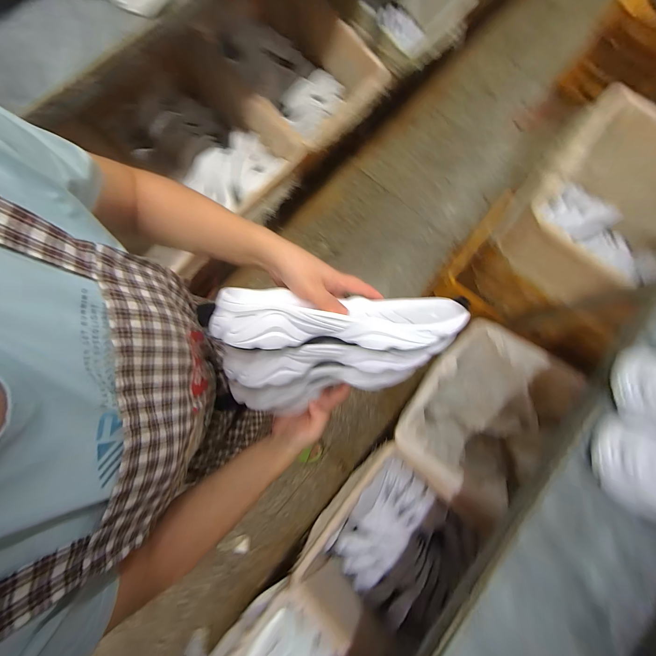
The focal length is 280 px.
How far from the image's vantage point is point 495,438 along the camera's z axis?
1.043 meters

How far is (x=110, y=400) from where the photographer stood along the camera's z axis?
199 mm

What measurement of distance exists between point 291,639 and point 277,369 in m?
0.850

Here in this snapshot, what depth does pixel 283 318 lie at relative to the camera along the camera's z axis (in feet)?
0.890

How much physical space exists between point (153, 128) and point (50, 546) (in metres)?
1.430

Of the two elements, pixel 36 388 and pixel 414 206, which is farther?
pixel 414 206

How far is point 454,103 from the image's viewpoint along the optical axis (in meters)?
1.694

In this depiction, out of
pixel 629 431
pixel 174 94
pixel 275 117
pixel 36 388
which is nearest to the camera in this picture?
pixel 36 388

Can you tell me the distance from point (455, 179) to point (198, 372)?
1862 millimetres

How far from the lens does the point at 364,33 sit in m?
1.124

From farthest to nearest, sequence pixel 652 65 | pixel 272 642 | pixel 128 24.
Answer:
pixel 652 65, pixel 272 642, pixel 128 24

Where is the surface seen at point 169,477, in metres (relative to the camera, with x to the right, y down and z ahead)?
(-0.137, 0.129, 0.240)

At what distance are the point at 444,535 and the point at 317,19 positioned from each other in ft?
6.638

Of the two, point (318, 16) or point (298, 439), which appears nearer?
point (298, 439)

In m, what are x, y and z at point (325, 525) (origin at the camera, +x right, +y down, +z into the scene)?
(-0.007, 0.571, 0.802)

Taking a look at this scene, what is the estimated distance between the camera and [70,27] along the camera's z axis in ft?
1.720

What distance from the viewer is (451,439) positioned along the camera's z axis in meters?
1.058

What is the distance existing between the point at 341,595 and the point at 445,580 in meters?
0.349

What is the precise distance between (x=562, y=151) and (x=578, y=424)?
2.224 ft

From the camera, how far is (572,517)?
1.231 feet

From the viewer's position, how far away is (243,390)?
34.9 centimetres

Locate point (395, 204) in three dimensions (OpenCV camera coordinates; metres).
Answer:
(0.390, -0.706, 1.596)

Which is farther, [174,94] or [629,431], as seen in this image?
[174,94]
